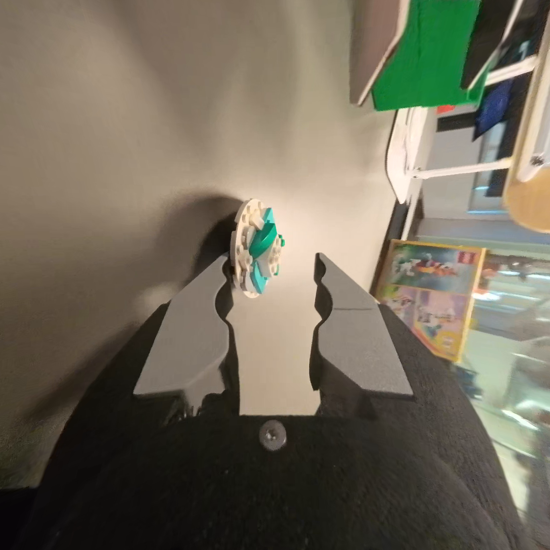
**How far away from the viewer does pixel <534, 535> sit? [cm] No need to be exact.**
Maybe 367 centimetres.

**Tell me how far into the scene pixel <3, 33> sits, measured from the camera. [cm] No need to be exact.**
It's 7 centimetres away.

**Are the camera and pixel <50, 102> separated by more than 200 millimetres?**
No.

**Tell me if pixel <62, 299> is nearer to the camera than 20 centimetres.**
Yes.

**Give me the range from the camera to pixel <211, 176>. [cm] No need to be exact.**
It's roughly 13 centimetres from the lens.

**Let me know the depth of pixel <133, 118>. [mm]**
The depth is 100 millimetres.

